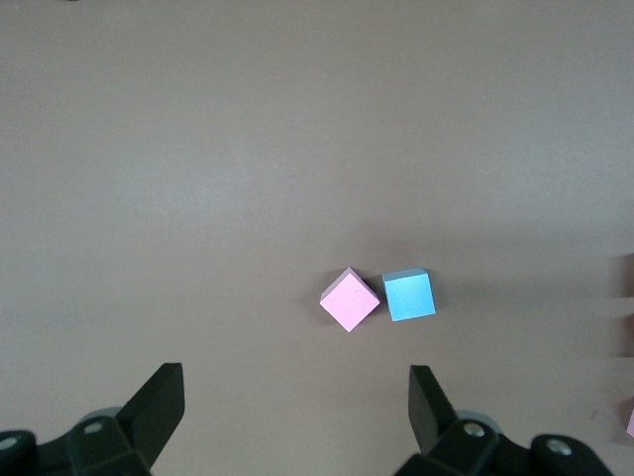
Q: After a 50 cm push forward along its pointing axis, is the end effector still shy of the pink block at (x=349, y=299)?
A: No
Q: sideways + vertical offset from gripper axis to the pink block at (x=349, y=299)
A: 5.1 cm to the right, 5.3 cm down
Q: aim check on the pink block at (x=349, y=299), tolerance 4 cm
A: No
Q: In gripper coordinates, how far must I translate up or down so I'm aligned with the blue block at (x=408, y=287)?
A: 3.4 cm down
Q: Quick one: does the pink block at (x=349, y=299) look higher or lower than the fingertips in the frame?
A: Higher
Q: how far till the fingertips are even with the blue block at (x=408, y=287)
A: 37.5 cm
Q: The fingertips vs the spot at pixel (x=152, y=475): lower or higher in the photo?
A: Higher
